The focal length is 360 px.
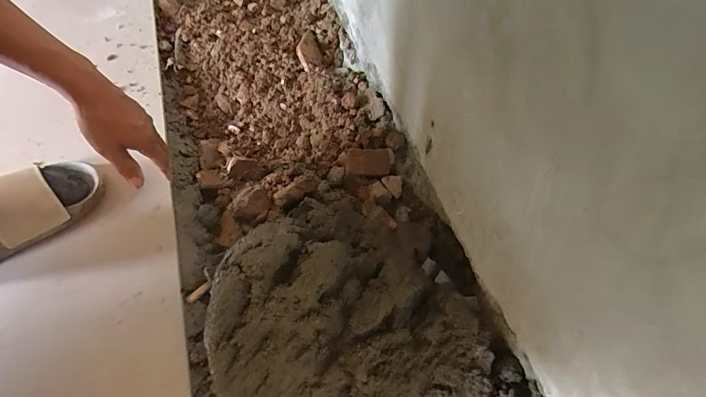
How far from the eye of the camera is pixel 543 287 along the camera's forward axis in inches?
11.69

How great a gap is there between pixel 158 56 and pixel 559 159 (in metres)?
0.705

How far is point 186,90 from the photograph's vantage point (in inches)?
26.12

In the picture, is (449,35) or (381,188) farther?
(381,188)

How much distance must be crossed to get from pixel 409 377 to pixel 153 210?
0.413 meters

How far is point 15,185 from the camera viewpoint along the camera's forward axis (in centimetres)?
47.7

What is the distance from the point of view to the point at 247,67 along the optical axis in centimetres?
65.5

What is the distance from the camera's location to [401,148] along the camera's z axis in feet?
1.881

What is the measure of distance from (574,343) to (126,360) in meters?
0.482

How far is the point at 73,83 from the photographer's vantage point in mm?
358

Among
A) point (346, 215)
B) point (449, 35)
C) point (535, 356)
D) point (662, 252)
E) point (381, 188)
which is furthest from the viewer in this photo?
point (381, 188)

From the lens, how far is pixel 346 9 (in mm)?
625

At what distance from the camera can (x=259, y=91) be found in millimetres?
645

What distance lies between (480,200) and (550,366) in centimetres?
16.4

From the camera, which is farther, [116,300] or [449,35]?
[116,300]

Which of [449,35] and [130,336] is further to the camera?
[130,336]

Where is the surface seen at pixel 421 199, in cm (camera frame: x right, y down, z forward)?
(10.5, 0.1, 54.4)

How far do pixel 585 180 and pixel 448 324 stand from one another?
0.245m

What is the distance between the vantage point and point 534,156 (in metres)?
0.255

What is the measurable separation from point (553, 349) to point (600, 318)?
83 millimetres

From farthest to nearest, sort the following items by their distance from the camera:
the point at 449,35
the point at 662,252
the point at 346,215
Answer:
the point at 346,215 → the point at 449,35 → the point at 662,252

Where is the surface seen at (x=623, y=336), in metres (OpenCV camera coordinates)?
(0.171, 0.087, 0.224)

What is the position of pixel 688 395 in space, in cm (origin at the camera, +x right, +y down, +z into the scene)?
(18.2, 10.7, 19.2)
